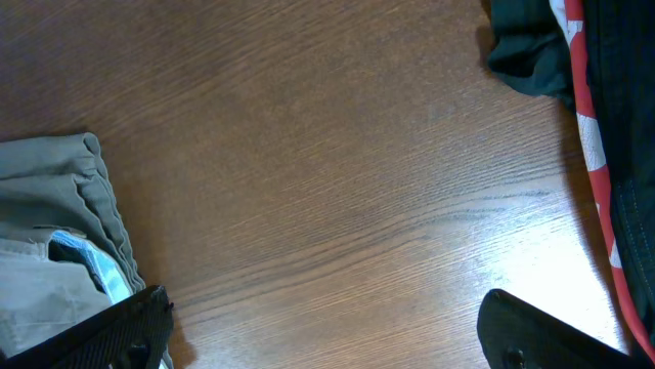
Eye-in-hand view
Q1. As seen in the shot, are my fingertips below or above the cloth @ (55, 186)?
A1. below

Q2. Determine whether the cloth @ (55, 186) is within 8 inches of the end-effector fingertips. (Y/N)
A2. N

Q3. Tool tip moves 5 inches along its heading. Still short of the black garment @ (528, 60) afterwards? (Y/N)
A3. Y

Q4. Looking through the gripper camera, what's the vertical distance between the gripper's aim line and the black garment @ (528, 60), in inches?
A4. 2.1 inches up

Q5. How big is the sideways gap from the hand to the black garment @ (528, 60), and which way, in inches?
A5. 5.4 inches to the right

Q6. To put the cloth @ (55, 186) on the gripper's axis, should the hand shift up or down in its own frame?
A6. down

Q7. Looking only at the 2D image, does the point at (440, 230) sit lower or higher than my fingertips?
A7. higher

